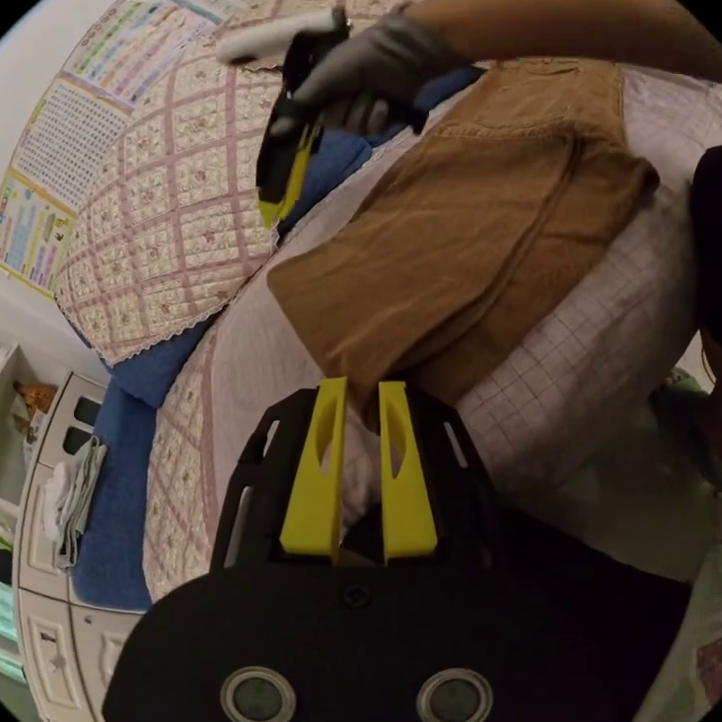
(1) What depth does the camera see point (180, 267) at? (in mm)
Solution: 911 mm
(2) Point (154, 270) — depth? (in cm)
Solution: 90.8 cm
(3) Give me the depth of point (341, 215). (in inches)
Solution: 29.8 in
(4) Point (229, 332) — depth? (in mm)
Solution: 899 mm
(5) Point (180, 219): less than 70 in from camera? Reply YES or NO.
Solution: YES
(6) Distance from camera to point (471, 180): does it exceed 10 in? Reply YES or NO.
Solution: YES
